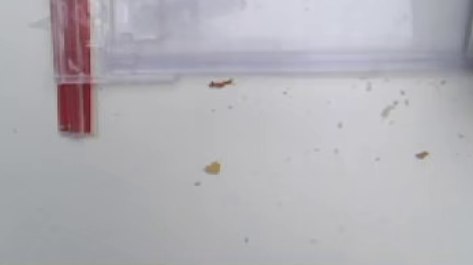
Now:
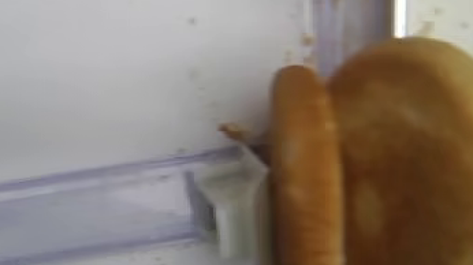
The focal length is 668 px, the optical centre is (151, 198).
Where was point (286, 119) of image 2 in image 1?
out of view
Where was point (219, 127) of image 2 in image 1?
out of view
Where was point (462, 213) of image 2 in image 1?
out of view
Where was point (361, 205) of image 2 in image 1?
out of view
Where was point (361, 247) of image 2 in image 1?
out of view
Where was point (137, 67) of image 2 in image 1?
out of view
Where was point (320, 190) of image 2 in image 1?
out of view
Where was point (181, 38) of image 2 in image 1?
out of view
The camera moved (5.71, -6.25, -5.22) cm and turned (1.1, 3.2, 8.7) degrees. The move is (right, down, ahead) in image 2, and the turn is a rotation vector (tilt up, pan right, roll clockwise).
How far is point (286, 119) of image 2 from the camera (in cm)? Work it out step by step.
Same point in image 1: out of view, so can't triangulate
Estimated depth ~ 17.4 cm
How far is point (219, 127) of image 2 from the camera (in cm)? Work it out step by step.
Same point in image 1: out of view, so can't triangulate
Estimated depth ~ 24.5 cm
